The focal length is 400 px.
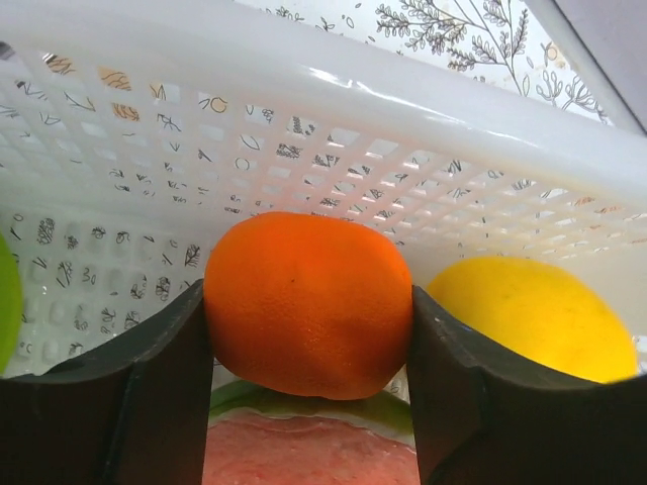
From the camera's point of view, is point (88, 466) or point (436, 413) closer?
point (88, 466)

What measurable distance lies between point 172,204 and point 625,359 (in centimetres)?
17.4

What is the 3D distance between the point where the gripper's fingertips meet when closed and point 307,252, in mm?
38

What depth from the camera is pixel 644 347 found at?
0.158 meters

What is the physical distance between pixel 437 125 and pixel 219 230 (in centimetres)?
11.1

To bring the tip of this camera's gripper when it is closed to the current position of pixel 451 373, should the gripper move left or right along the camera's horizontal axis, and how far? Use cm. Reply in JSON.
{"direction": "right", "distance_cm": 3.2}

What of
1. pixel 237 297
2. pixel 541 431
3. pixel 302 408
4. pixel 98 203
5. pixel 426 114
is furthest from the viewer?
pixel 98 203

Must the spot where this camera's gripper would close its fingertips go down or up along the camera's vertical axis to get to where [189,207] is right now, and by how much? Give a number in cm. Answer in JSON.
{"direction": "up", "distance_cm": 3.4}

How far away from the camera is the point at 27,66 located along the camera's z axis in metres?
0.083

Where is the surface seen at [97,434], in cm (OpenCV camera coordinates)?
(-3.4, 2.9, 6.0)

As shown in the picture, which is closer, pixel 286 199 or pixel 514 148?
pixel 514 148

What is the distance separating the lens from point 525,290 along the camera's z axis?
13.9 centimetres

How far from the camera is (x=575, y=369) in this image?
124mm

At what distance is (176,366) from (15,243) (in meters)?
0.110

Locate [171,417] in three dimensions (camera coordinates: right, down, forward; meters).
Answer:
(-0.033, 0.039, 0.090)

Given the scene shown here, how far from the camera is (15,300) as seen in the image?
0.484 ft

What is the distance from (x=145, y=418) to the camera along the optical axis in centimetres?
7.7

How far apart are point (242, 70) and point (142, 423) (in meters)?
0.071

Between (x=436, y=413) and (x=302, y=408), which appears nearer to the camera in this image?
(x=436, y=413)

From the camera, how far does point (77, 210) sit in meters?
0.160

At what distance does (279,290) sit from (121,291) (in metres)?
0.090

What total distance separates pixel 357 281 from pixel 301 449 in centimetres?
6.6

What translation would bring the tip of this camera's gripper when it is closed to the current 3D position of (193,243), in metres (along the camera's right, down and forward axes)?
(-0.051, -0.019, 0.022)

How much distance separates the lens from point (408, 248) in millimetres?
179

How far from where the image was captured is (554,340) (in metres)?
0.128

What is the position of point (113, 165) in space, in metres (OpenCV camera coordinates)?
(-0.068, -0.027, 0.133)

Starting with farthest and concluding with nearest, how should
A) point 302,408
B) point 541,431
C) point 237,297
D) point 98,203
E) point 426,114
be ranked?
point 98,203 > point 302,408 > point 237,297 > point 426,114 > point 541,431
